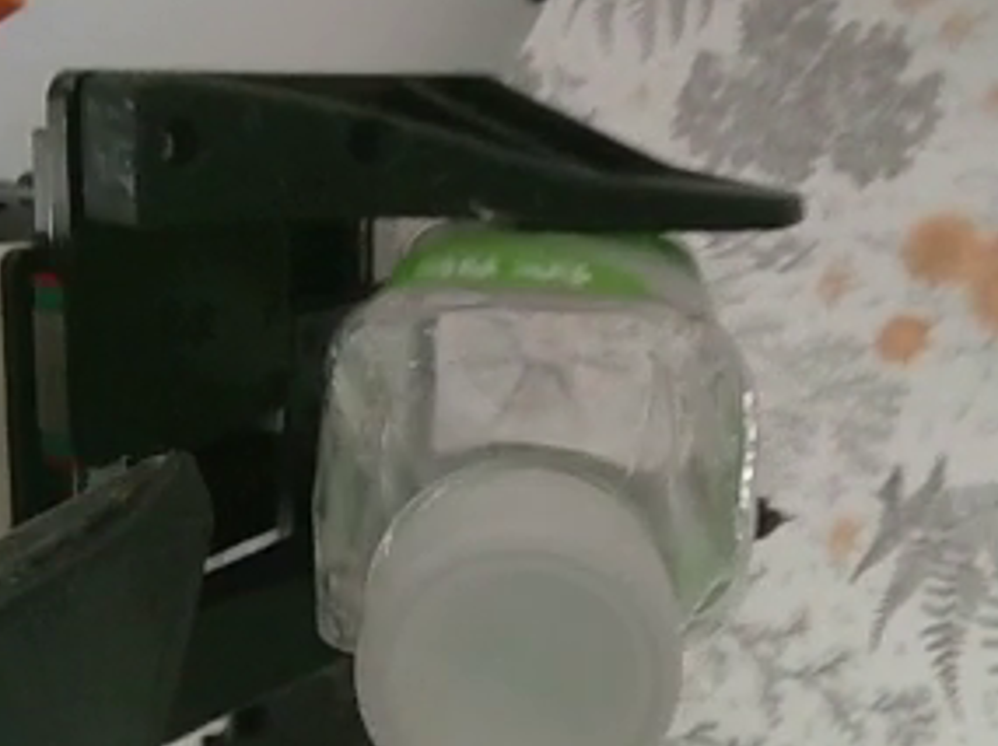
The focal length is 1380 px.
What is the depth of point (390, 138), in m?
0.223
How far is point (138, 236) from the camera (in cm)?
21.5
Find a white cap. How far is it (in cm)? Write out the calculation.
Location: (520, 614)
Edge pixels: (358, 642), (681, 642)
Size in the image = 681 - 358 = 323 px
True size ≈ 3.2 cm
Distance from the camera = focal length × true size / size in the image = 1380 × 3.2 / 323 = 13.7 cm
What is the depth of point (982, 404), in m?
0.513
